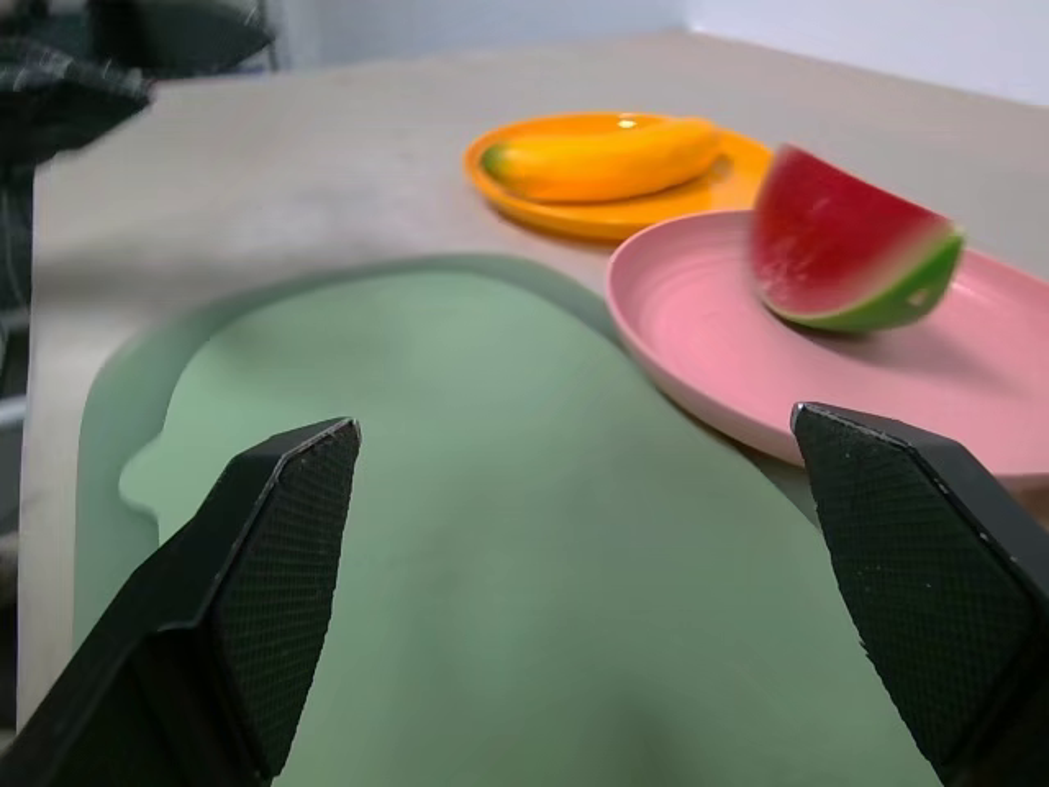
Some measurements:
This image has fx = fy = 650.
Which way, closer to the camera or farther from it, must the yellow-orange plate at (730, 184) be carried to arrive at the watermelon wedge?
closer
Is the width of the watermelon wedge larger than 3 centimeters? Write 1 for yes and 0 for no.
1
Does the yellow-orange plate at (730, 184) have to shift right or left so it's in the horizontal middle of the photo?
left
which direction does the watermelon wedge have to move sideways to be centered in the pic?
left
